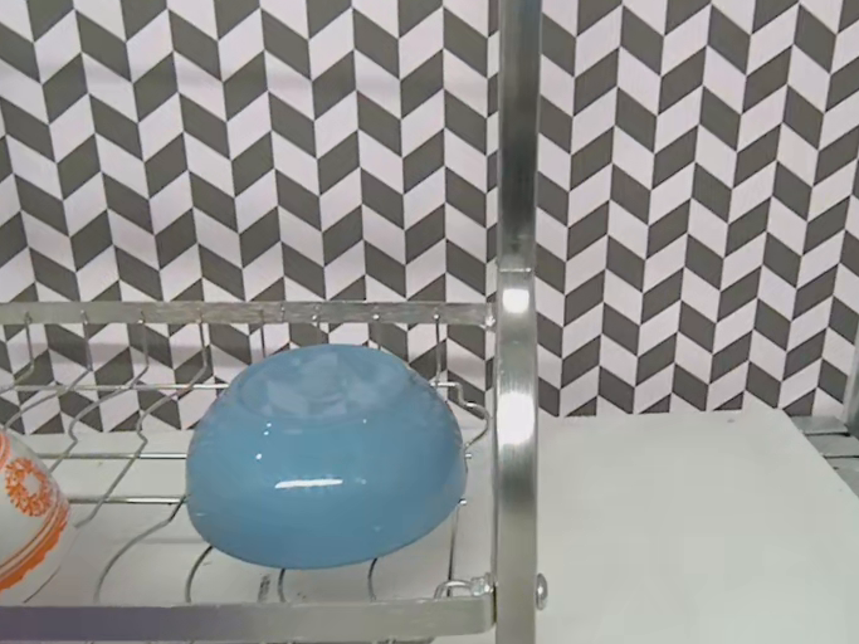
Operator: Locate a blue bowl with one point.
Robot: 327,460
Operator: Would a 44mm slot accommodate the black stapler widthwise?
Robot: Not in view.
